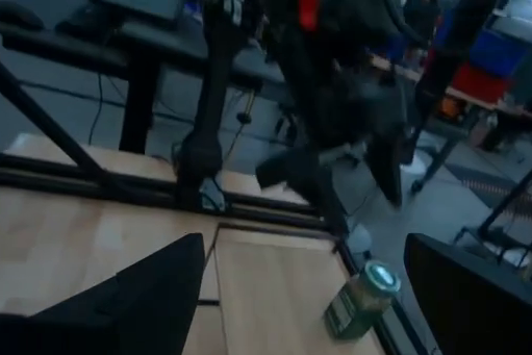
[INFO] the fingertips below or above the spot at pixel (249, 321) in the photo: above
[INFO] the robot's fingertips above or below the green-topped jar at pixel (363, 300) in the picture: above
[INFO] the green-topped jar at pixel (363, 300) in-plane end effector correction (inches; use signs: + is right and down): [3.6, 7.6]
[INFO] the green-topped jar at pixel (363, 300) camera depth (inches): 14.9
